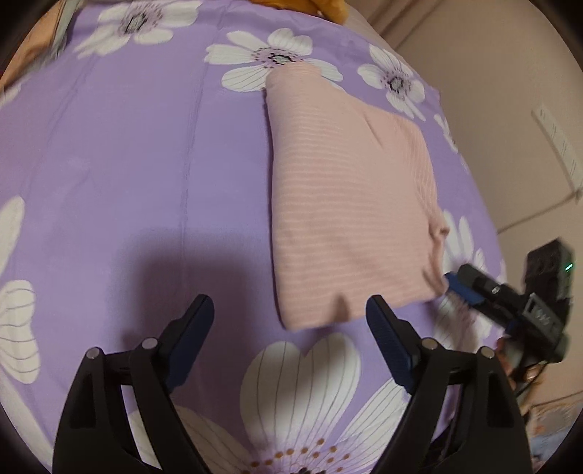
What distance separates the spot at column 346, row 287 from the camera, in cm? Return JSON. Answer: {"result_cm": 14.7}
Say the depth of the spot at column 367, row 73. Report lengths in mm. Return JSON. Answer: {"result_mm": 389}
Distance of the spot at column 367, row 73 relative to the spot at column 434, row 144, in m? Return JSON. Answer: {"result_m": 0.225}
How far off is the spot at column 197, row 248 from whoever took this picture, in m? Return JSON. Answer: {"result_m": 0.129}
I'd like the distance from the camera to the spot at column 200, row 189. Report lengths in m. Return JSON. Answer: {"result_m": 0.143}
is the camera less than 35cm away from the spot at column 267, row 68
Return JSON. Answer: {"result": true}
